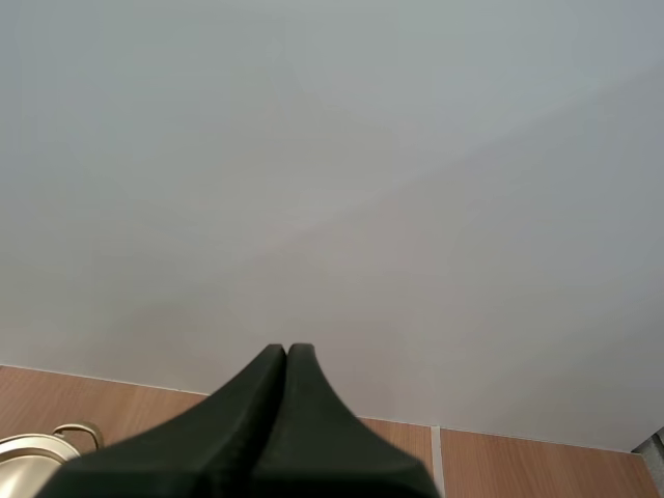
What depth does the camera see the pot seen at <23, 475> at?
approximately 400 millimeters
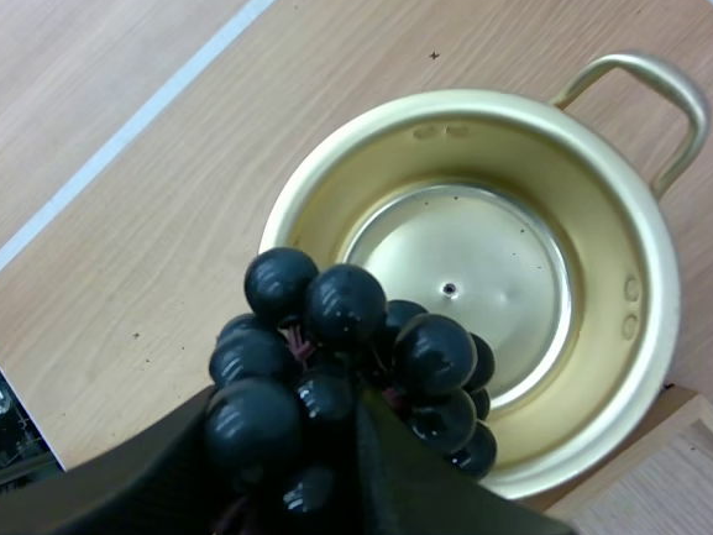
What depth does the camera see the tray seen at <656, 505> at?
approximately 226 millimeters
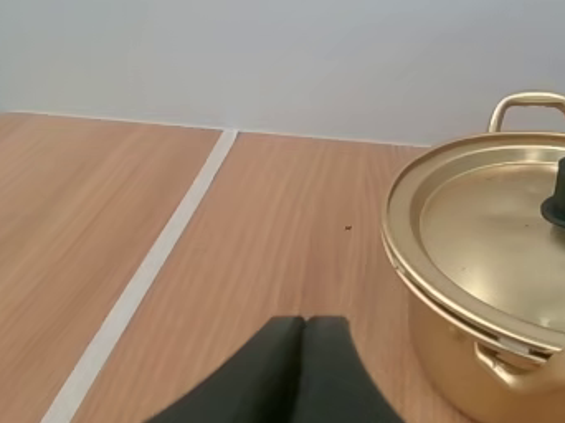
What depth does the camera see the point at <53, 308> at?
approximately 346 millimeters
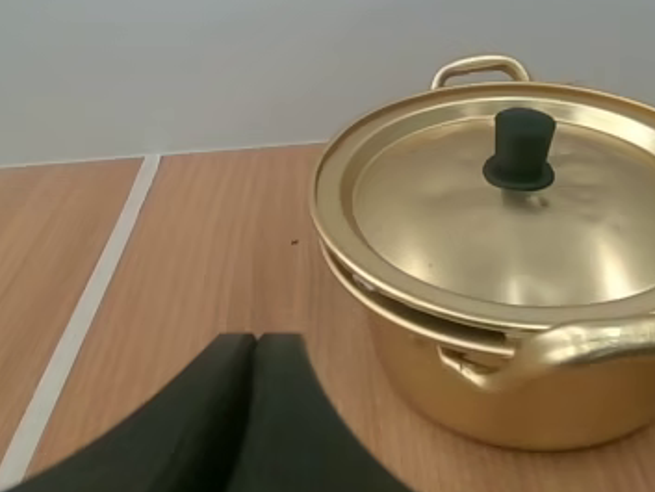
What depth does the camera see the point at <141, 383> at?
approximately 325 millimeters
